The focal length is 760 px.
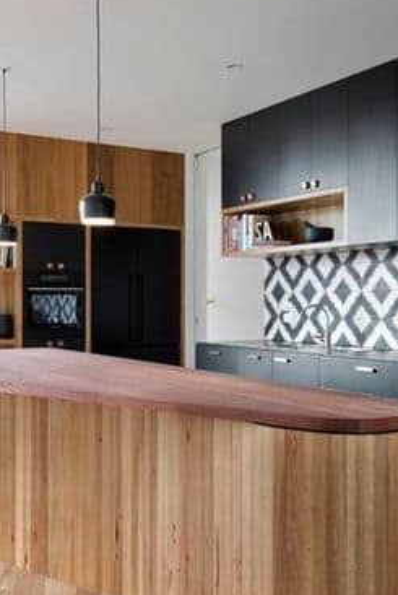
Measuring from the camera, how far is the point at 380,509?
2.03m

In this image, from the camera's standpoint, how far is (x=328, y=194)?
494cm

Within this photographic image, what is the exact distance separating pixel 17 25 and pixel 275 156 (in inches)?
85.5

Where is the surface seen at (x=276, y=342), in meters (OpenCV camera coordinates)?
(0.59, 0.34, 5.77)

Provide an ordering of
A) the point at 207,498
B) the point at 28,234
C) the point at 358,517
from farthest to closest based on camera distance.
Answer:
1. the point at 28,234
2. the point at 207,498
3. the point at 358,517

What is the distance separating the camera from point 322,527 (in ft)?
6.63

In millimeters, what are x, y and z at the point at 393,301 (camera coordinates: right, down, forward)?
(1234, 29, 4863)

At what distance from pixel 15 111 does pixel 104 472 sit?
3492 mm

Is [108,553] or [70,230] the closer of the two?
[108,553]

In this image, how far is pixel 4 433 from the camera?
11.0 ft

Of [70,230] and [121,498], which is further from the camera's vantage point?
[70,230]

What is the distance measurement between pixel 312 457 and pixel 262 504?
0.79 ft

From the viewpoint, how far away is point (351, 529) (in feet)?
6.60

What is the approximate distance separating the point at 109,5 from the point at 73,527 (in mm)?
2363

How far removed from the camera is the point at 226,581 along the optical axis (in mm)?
2330

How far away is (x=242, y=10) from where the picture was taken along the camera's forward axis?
12.0 ft

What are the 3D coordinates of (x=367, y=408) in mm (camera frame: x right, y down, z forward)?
(479, 318, 2169)

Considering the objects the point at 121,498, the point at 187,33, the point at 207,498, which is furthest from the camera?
the point at 187,33

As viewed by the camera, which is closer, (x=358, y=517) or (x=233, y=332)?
(x=358, y=517)

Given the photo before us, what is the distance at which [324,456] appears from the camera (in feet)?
6.65

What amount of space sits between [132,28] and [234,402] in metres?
2.37

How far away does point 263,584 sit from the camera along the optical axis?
7.10 ft

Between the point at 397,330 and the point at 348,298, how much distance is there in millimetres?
513
